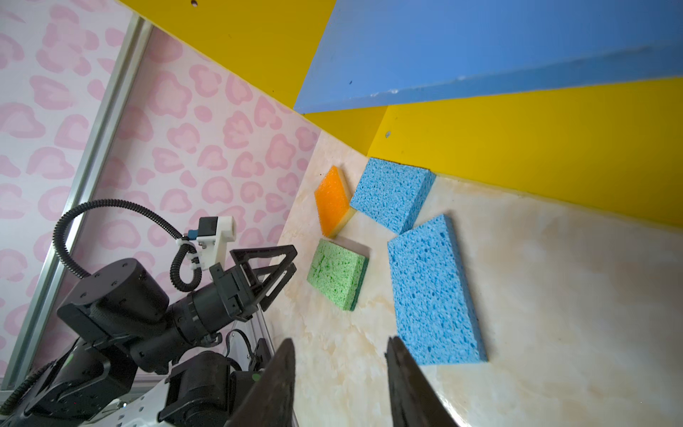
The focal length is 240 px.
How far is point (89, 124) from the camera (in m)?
0.476
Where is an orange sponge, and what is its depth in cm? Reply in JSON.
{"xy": [335, 211], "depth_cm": 39.5}
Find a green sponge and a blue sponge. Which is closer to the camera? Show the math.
Green sponge: pixel (338, 265), depth ≈ 34.1 cm
Blue sponge: pixel (437, 323), depth ≈ 20.7 cm
Comparison: 20.7 < 34.1
Closer: blue sponge
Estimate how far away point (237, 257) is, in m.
0.289
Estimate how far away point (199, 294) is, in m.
0.297
